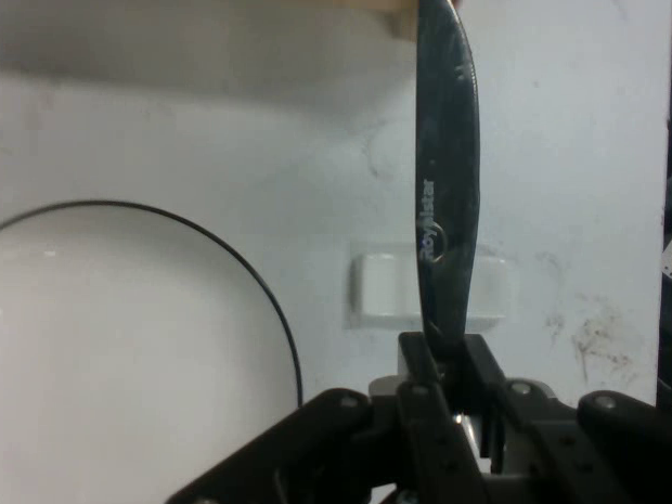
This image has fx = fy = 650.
<question>Under 28 inches from the camera, the spot at pixel 41,326?</question>
<answer>yep</answer>
<question>Estimate the distance between the camera and the spot at pixel 317,353. In inches, please.</question>
<answer>Approximately 12.4 inches.</answer>
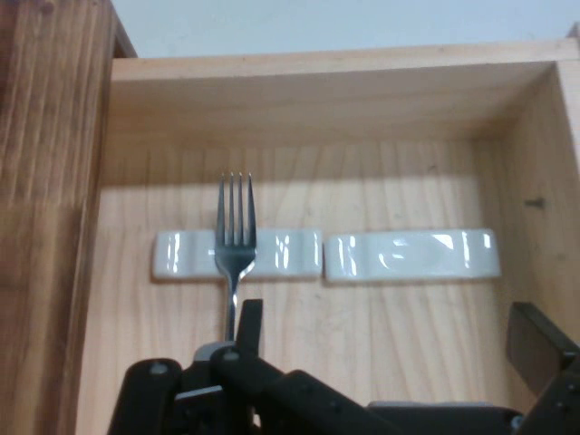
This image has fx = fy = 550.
<question>Under 10 inches from the camera, the spot at pixel 361,201?</question>
<answer>nope</answer>
<question>Estimate the distance between the camera and the spot at pixel 84,258. In inches, please.</question>
<answer>Approximately 10.7 inches.</answer>
